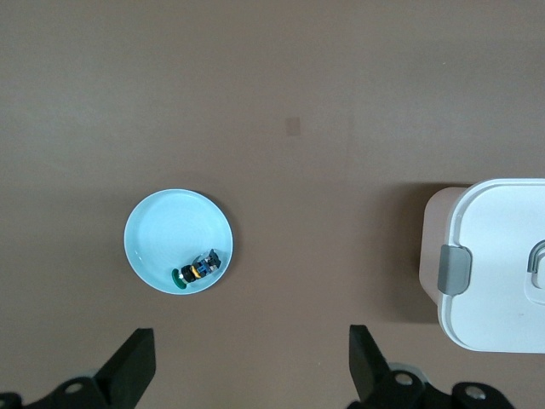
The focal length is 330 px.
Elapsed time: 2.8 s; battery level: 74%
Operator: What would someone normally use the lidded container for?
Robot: It's normally used for storing things and keeping them covered.
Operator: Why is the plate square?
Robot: It isn't; the plate is round.
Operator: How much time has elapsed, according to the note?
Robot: The elapsed time is 2.8 s.
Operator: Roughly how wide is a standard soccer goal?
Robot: About 7.3 metres.
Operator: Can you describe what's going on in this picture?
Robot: A plain brownish surface is seen from above, with a pale blue plate holding a small, multicoloured object. A white lidded container with a grey clasp sits on the right, partly out of view. Two dark gripper parts reach in from the bottom edge.
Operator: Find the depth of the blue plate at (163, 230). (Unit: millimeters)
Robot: 562 mm
